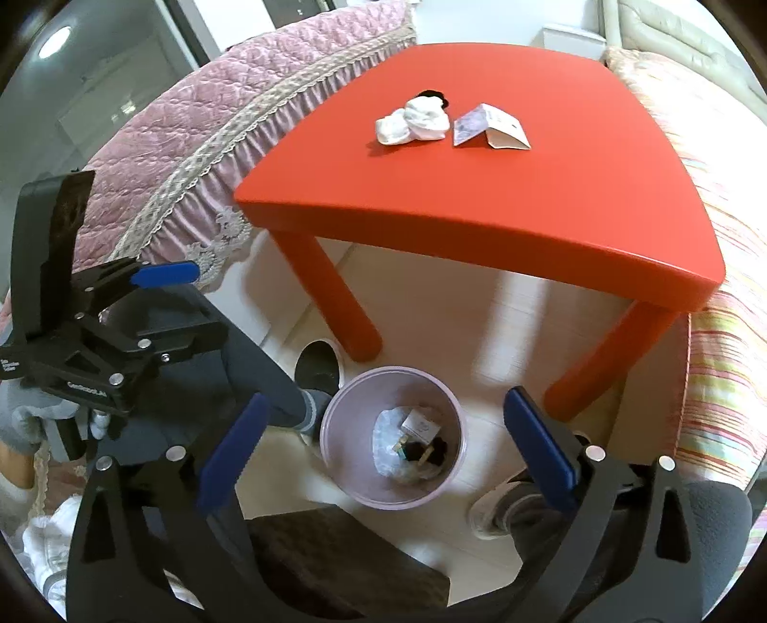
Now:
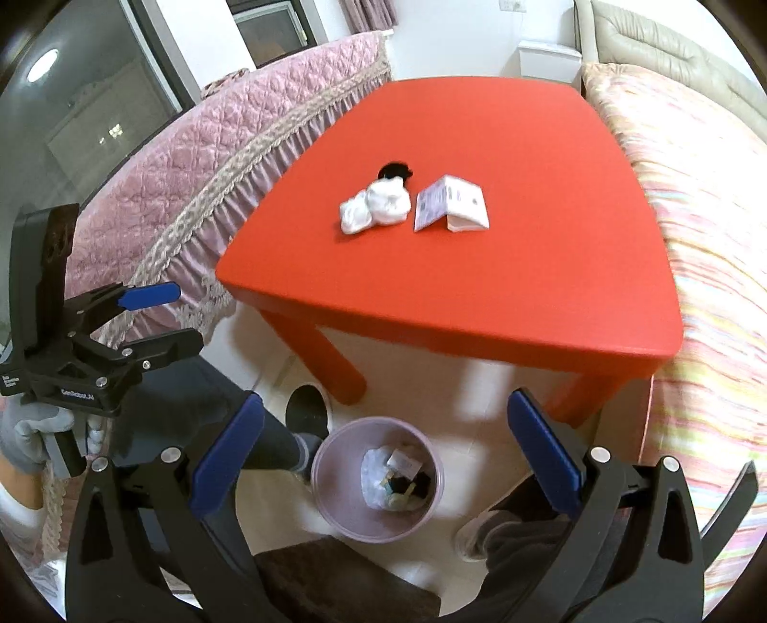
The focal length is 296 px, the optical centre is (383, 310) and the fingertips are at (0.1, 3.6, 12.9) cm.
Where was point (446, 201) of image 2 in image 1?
[487, 120]
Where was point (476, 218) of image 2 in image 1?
[517, 138]
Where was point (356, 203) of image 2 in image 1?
[394, 118]
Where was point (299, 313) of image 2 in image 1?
[328, 228]
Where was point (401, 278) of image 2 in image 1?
[443, 183]
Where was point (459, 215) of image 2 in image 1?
[500, 131]
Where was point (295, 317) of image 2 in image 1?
[321, 239]
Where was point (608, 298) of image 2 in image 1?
[648, 220]
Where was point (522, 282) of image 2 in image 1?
[567, 194]
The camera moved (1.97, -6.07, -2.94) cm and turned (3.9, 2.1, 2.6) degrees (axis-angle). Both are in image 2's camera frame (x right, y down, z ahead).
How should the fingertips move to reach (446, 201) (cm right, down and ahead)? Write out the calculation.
In image 1: (487, 120)
Lens distortion: too large to triangulate
Depth by eye ~ 26.5 cm
Right of the camera ~ 6.1 cm
Down from the camera ~ -10.5 cm
Offset = (right, down, depth) - fingertips = (6.1, -10.5, 26.5) - (0.1, 3.6, 12.9) = (6.0, -14.1, 13.6) cm
Between the fingers? no
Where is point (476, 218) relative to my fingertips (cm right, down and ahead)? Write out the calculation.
In image 1: (517, 138)
Lens distortion: too large to triangulate
Depth by eye ~ 25.7 cm
Right of the camera ~ 8.7 cm
Down from the camera ~ -8.6 cm
Offset = (right, down, depth) - fingertips = (8.7, -8.6, 25.7) - (0.1, 3.6, 12.9) = (8.6, -12.2, 12.8) cm
Between the fingers? no
